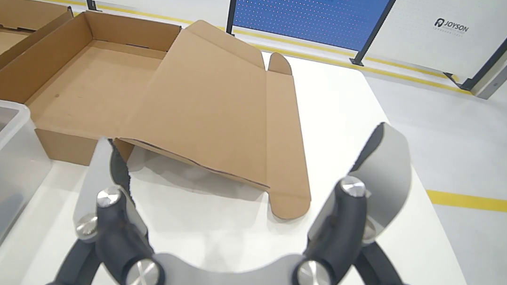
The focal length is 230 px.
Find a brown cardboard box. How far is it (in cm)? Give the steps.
Location: (207, 105)
Edge pixels: (14, 59), (301, 135)
Span in the image = sqrt((301 - 14)^2 + (135 - 59)^2) = 297 px
Actual span ≈ 48.1 cm
Depth = focal length * actual span / span in the image = 230 * 48.1 / 297 = 37.2 cm
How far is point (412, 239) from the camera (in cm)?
29.3
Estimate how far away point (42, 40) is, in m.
0.37
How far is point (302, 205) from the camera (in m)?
0.30
